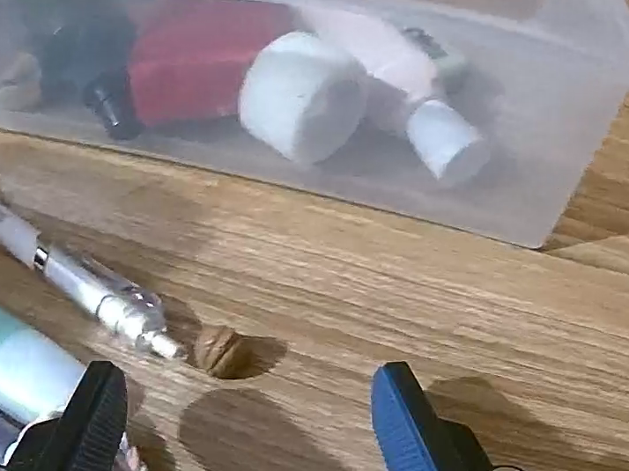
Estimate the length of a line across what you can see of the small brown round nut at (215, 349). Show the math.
Real size ≈ 1.5 cm
Opposite edges: (197, 340), (246, 365)
Size in the image = √((246 - 197)² + (365 - 340)²) = 55 px
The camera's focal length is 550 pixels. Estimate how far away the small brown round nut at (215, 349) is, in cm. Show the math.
Depth = focal length × real size / size in the image = 550 × 1.5 / 55 = 15.0 cm
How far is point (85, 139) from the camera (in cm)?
20.1
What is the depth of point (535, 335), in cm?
13.9
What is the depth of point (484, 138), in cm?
13.1
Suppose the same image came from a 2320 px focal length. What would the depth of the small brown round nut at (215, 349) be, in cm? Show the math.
Depth = focal length × real size / size in the image = 2320 × 1.5 / 55 = 63.3 cm
